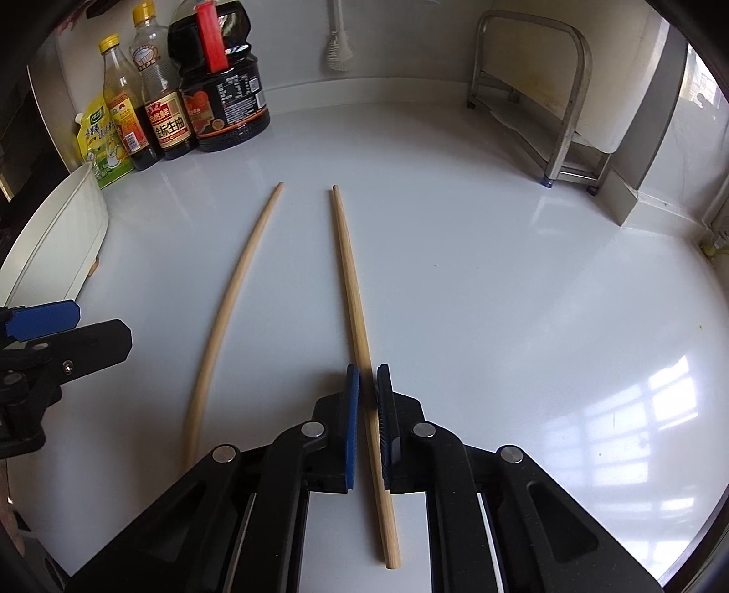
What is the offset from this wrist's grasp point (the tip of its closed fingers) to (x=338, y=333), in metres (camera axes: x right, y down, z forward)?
(-0.015, -0.025, 0.013)

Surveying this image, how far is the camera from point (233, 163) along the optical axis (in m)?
0.246

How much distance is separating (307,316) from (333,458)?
9.0cm

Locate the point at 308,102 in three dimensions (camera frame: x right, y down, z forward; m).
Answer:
(-0.081, -0.295, 0.312)

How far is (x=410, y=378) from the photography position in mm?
129

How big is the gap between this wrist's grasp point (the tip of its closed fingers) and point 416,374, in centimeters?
2.4

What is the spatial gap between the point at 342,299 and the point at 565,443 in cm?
14.5

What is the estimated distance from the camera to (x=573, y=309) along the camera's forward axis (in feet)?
0.472

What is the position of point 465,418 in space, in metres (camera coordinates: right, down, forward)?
(0.046, 0.050, 0.118)

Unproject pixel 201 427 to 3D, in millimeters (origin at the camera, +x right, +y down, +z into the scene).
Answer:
(-84, 59, 117)

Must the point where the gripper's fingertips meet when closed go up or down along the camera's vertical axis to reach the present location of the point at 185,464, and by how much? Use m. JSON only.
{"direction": "down", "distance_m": 0.041}

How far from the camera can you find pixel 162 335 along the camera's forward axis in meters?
0.145

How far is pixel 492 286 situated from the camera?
154mm

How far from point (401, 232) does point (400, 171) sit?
78mm

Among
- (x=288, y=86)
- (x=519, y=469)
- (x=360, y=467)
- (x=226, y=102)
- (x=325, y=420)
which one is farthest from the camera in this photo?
(x=288, y=86)

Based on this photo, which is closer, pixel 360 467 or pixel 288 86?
pixel 360 467

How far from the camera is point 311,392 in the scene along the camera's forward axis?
12.7cm

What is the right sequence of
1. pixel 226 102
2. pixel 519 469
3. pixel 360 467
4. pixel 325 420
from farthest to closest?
pixel 226 102 → pixel 360 467 → pixel 325 420 → pixel 519 469

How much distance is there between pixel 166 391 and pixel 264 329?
0.236 feet

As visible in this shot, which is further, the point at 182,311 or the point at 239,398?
the point at 182,311

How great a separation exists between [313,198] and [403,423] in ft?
0.581

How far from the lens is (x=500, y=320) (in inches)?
5.61

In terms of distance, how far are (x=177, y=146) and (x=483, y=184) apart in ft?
1.245

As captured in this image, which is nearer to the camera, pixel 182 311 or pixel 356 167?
pixel 182 311

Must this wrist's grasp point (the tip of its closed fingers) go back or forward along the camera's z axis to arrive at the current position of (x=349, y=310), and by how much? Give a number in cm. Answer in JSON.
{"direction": "forward", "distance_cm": 2.0}

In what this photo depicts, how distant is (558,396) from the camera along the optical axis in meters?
0.118

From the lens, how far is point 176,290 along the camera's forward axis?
162 mm
